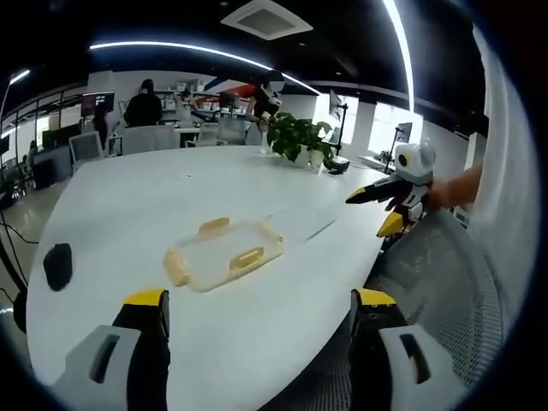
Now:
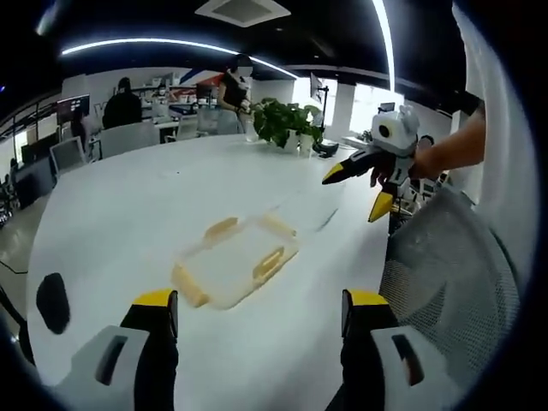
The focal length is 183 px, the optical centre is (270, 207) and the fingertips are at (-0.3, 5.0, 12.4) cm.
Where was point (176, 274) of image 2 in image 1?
[168, 257]
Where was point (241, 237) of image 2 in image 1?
[231, 236]
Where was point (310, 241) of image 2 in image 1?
[296, 248]
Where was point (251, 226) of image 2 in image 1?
[244, 228]
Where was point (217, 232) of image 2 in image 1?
[210, 228]
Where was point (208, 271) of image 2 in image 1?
[194, 259]
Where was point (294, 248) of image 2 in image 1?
[277, 252]
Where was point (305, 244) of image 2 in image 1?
[289, 250]
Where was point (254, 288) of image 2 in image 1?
[232, 278]
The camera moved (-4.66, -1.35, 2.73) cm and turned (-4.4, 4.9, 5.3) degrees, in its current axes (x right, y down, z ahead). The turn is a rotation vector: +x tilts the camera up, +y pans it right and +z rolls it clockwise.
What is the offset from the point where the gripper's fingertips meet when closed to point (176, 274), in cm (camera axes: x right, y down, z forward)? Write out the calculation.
Same point in image 1: (168, 257)
Lens distortion: too large to triangulate
Depth by eye: about 21.0 cm
Right of the camera: about -12.6 cm
Down from the camera: about 9.0 cm
Offset = (right, down, depth) - fingertips = (-12.6, 9.0, 21.0) - (-0.3, 5.0, 12.4) = (-12.3, 4.0, 8.6) cm
Would the fingertips close on that exact spot? no
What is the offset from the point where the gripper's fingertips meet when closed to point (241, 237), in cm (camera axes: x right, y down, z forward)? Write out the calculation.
Same point in image 1: (231, 236)
Lens distortion: small
With the camera's turn undone = (231, 236) rotated by (4.4, -4.9, -5.3) degrees = (217, 226)
Shift in x = 217 - 241 = -24 px
Pixels from centre = 217 - 270 = -53 px
Depth = (focal length * move right - pixels from centre * move ahead) / shift = (183 * (-4.66) - (-53) * 2.73) / (-24) = (-852.78 - (-144.69)) / (-24) = -708.09 / (-24) = 29.5 cm
Right of the camera: about -4.9 cm
Down from the camera: about 5.0 cm
Offset = (right, down, depth) - fingertips = (-4.9, 5.0, 29.5) - (-0.3, 5.0, 12.4) = (-4.6, 0.0, 17.1) cm
Would the fingertips close on that exact spot? no
